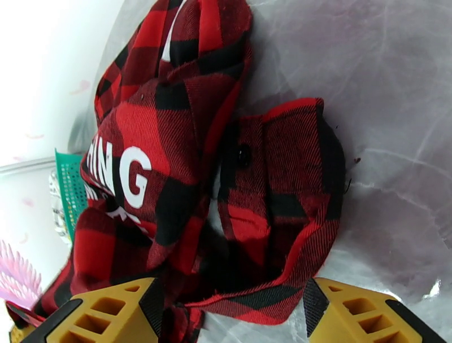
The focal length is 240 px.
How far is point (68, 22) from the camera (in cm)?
25.8
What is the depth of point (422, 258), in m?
0.072
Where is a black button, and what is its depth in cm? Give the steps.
Pixel: (243, 157)
Edge pixels: (244, 144), (244, 167)
Apparent size = 167 - 144 = 23 px
Actual size ≈ 1.2 cm
Depth = focal length × actual size / apparent size = 240 × 1.2 / 23 = 12.5 cm
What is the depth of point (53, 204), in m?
0.501
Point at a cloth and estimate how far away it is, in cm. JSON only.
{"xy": [166, 95], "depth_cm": 9.8}
